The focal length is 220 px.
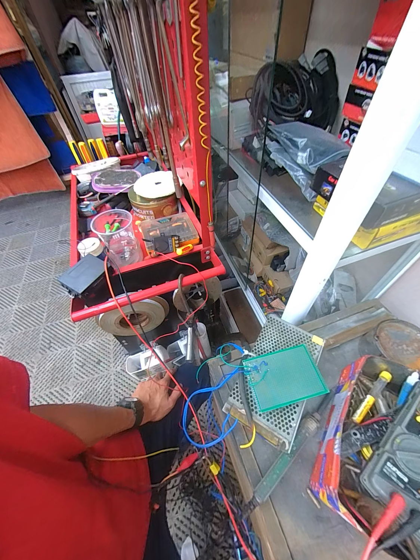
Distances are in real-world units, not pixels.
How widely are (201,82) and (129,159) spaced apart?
71.3 cm

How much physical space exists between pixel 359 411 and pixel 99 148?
3.666 ft

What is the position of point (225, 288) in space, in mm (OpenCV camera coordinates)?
(82, 44, 1125)

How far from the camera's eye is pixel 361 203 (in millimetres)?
291

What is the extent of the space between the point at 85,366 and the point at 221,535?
2.926 ft

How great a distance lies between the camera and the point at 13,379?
0.287m

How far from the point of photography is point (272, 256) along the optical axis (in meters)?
0.869

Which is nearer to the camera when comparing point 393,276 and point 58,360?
point 393,276

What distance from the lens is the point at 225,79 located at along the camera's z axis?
3.699 feet

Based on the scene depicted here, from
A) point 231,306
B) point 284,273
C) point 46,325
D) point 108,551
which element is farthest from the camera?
point 46,325

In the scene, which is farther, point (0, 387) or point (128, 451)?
point (128, 451)

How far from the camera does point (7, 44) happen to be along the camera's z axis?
105.5cm

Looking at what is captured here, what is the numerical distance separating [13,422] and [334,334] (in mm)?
558

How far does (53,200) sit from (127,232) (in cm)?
189.9

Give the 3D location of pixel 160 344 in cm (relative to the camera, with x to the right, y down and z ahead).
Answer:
(-19.2, 24.9, 83.4)

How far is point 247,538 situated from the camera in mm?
362

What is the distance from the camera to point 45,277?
1480 mm

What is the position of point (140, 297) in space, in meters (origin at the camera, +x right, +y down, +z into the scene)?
(-0.153, 0.037, 0.477)

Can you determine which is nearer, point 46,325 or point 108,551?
point 108,551

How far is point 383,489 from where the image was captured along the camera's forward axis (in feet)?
0.851

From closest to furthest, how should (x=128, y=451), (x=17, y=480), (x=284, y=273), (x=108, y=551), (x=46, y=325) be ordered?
(x=17, y=480) → (x=108, y=551) → (x=128, y=451) → (x=284, y=273) → (x=46, y=325)

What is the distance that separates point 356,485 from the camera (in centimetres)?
31.6

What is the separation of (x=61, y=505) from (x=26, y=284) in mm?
1595
